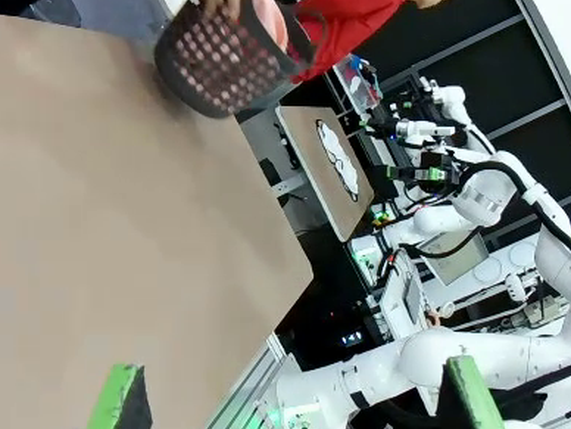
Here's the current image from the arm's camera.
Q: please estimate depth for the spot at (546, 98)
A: It's 433.9 cm away.
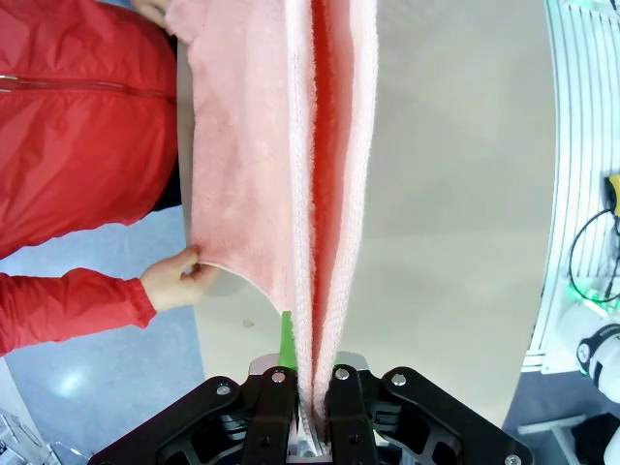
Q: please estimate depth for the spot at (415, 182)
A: It's 48.8 cm away.
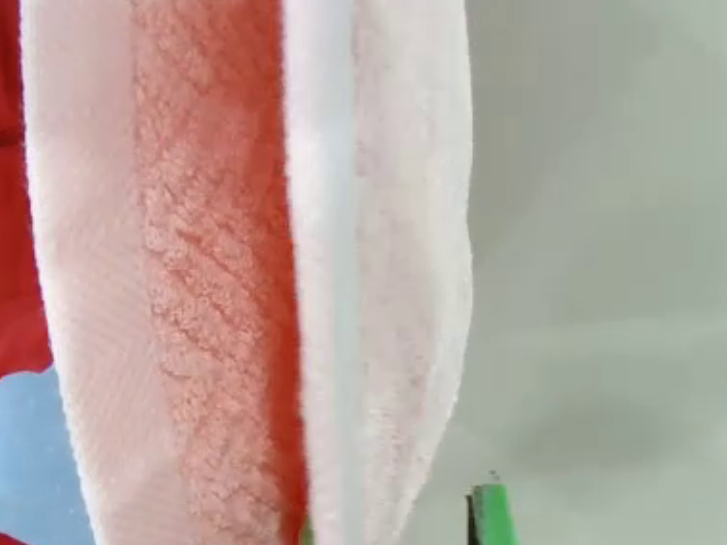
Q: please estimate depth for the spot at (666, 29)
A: It's 42.8 cm away.
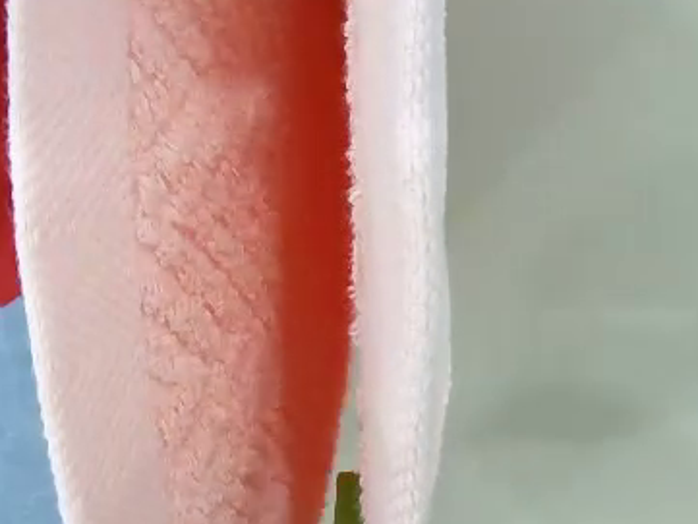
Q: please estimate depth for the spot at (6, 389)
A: It's 165.6 cm away.
